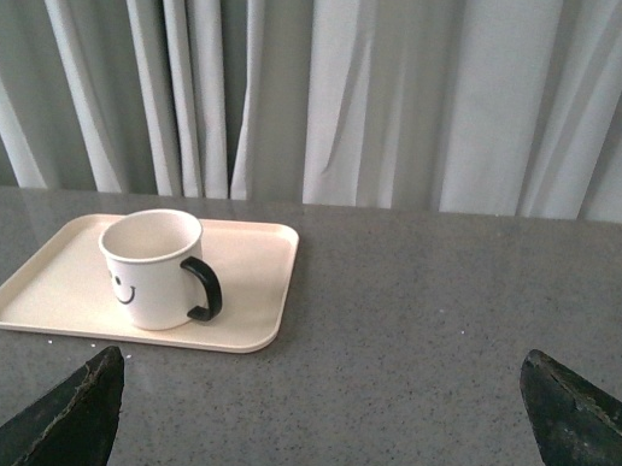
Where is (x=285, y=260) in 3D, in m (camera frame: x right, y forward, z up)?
(-0.031, 0.559, -0.033)

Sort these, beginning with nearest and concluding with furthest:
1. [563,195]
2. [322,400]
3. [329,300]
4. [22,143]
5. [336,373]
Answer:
[322,400] → [336,373] → [329,300] → [563,195] → [22,143]

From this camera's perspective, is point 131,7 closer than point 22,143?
Yes

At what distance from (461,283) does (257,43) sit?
354 mm

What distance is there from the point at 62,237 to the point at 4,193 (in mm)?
210

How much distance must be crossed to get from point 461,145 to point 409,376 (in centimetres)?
32.6

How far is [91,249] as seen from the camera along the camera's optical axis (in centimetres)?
57.2

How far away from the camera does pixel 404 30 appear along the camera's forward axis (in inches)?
21.66

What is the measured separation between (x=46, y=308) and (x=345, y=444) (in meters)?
0.33

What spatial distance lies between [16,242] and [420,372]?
1.669 feet

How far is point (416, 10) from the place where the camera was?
1.781ft

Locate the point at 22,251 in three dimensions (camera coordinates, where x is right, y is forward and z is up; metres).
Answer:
(-0.355, 0.568, -0.022)

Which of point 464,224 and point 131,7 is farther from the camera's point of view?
point 464,224

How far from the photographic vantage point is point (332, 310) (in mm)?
485

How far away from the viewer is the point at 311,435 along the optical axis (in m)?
0.36

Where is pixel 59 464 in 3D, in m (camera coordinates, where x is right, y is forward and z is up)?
(-0.039, 0.071, -0.036)

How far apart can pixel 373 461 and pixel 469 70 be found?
440mm

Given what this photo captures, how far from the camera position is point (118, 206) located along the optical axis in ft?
2.20

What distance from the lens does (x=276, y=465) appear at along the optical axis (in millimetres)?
333

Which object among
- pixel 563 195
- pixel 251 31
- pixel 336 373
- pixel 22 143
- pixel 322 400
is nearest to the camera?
pixel 322 400

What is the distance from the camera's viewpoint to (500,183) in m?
0.63

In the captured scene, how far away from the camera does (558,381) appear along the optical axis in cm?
8.9

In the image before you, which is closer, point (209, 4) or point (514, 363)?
point (514, 363)
